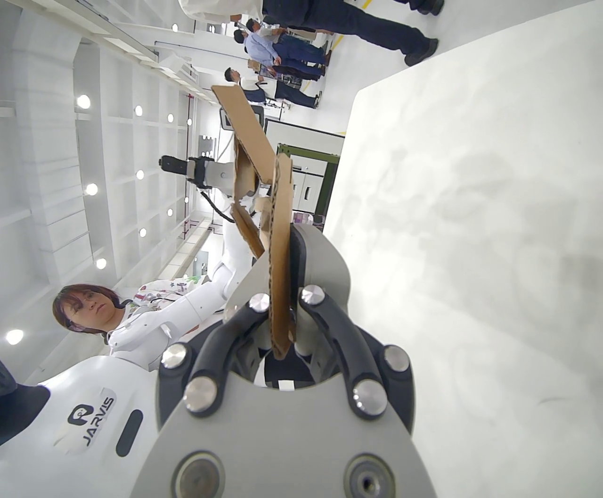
Operator: what depth is pixel (405, 253) at
(in centimeters) Reply in plain English.
Robot: Around 34.6 centimetres.
Operator: Which is nearer in depth, pixel (146, 130) or pixel (411, 99)? Reply in plain English.
Robot: The closer one is pixel (411, 99).
Operator: how far away is pixel (76, 227) from the camera in this shot
(in centimeters) Reply in plain English.
Robot: Around 415.3 centimetres.
Operator: Need to know if pixel (455, 365) is further from the camera than pixel (145, 161). Write 1 for yes and 0 for no.
Robot: 0
Operator: Work out how far pixel (99, 412) is from the camera's viewpoint. (in centimeters) Reply in plain English.
Robot: It's 30.9 centimetres away.
Operator: How long would a straight line from pixel (146, 130) to pixel (99, 412) be? (in centimeters) Reply in plain English.
Robot: roughly 657.9 centimetres
